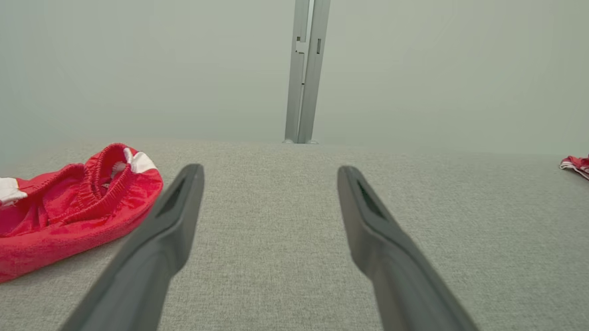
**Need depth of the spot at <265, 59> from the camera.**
30.6 in.

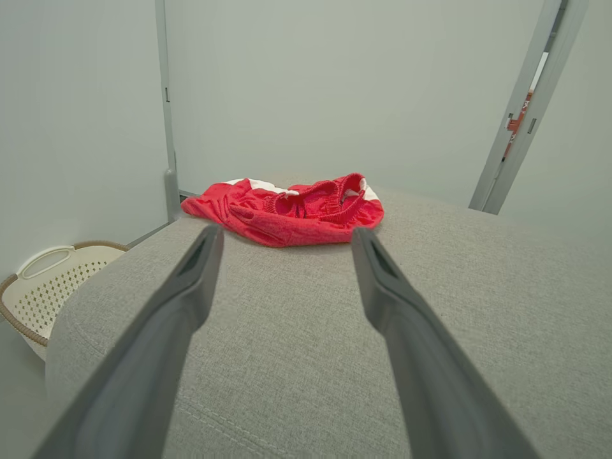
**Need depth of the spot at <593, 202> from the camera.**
30.5 in.

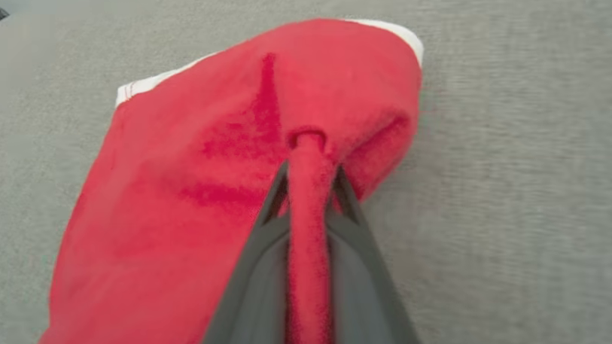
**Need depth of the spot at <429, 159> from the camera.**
6.2 in.

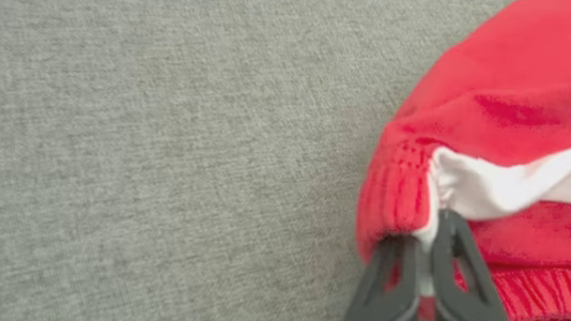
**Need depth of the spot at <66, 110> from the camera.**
6.0 in.

